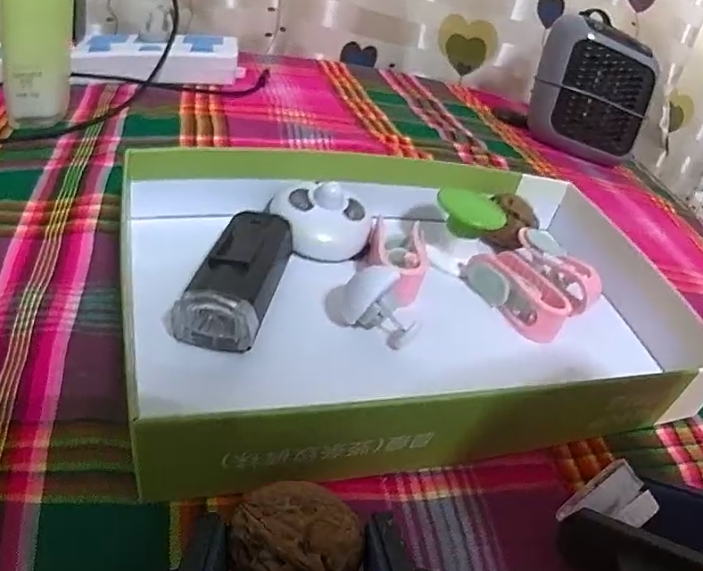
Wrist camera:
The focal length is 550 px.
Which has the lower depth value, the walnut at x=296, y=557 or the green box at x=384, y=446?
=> The walnut
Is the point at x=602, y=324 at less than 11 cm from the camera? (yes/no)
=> No
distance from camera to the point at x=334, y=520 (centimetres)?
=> 10.5 cm
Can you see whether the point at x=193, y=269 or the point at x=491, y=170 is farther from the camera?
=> The point at x=491, y=170
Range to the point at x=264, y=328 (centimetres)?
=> 19.4 cm
